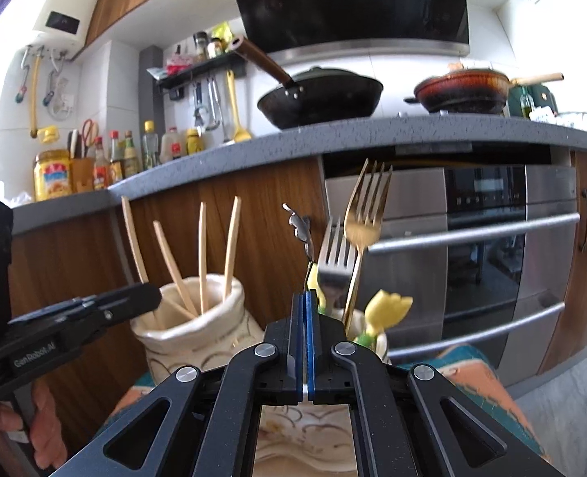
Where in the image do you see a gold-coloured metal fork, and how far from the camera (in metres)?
(366,205), 0.173 metres

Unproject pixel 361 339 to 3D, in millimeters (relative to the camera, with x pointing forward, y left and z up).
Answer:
(140, -40, -61)

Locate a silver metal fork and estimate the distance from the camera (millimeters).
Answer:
[336,254], 169 millimeters

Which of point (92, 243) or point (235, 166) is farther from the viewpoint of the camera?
point (92, 243)

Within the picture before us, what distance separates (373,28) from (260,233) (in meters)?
0.88

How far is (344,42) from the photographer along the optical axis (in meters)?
0.73

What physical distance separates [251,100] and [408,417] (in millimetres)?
1061

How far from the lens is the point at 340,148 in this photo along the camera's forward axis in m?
0.34

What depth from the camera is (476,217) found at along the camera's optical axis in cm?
35.3

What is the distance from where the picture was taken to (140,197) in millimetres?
451

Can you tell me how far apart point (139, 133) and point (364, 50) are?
3.335 feet

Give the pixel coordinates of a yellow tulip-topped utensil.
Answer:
(387, 307)

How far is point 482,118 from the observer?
0.934ft

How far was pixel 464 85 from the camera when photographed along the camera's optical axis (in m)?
0.44

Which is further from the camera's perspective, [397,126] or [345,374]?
[397,126]

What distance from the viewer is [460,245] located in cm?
36.9

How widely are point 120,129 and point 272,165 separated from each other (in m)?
0.86

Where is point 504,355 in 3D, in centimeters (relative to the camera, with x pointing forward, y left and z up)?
(40.1, -50.6, -28.6)

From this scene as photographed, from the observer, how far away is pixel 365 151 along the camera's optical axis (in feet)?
1.41

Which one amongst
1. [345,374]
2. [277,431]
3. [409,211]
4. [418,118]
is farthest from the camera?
[409,211]
